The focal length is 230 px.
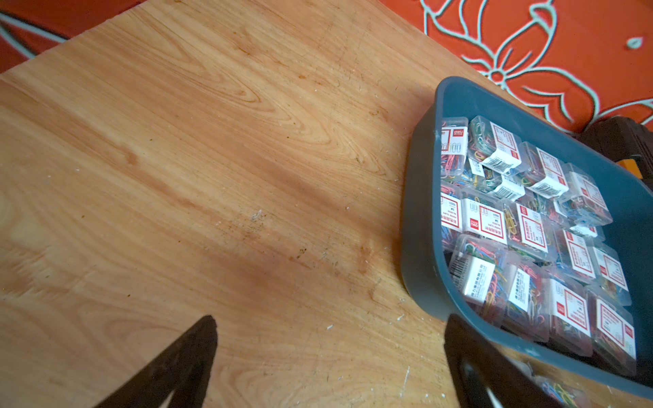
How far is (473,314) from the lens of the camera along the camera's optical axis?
14.5 cm

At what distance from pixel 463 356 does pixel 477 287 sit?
137mm

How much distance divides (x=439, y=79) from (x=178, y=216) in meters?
0.414

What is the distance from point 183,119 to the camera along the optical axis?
211 mm

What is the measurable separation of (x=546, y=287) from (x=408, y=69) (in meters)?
0.321

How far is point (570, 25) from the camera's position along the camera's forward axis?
37.4 cm

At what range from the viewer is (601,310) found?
0.246 meters

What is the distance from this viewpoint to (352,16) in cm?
37.1

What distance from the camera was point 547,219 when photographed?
0.278 meters

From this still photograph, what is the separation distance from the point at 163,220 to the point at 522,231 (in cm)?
34.8

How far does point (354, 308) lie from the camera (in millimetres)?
194

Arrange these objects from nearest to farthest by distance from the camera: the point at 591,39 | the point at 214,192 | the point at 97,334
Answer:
the point at 97,334, the point at 214,192, the point at 591,39

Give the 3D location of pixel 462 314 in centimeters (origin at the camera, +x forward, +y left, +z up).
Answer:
(14.4, -8.3, -6.9)

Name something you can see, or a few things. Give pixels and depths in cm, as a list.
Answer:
- storage box (420, 218): 19.2 cm

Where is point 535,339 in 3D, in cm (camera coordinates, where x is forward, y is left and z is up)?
(21.0, -18.9, -12.2)

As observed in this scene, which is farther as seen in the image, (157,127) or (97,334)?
(157,127)

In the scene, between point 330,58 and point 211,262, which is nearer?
point 211,262

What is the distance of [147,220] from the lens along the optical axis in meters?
0.172
